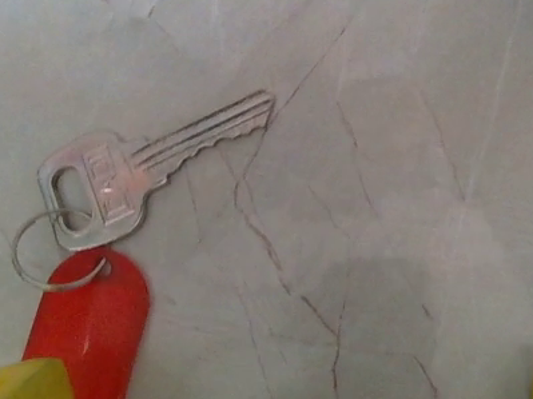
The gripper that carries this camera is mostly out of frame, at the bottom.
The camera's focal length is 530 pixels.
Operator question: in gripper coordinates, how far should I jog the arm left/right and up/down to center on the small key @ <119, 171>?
3.8 cm to the left, 2.7 cm up
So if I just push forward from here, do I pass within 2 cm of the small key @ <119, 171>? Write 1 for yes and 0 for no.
0
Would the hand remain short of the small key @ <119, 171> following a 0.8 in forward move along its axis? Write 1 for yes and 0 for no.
1
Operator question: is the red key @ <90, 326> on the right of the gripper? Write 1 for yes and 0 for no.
0
